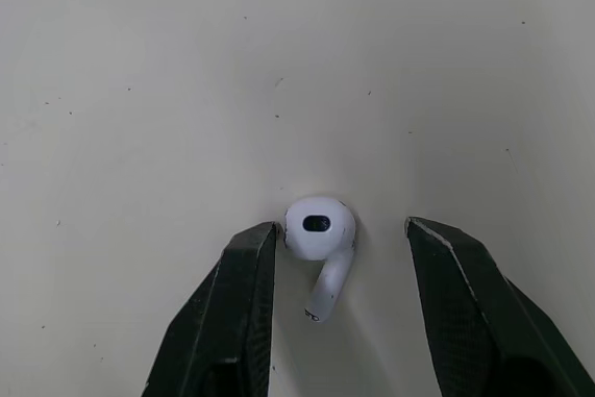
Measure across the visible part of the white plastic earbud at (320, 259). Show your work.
Actual size: about 3.0 cm
Opposite edges: (320, 197), (320, 321)
Size in the image = 321 - 197 = 124 px
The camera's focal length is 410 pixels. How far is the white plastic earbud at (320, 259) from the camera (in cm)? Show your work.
Distance from the camera = focal length * actual size / size in the image = 410 * 3.0 / 124 = 9.9 cm
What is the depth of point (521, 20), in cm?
9.7
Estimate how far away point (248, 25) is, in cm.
9.7
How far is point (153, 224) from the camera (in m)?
0.10
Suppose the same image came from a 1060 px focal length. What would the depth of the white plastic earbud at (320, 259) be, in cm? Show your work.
Distance from the camera = focal length * actual size / size in the image = 1060 * 3.0 / 124 = 25.6 cm
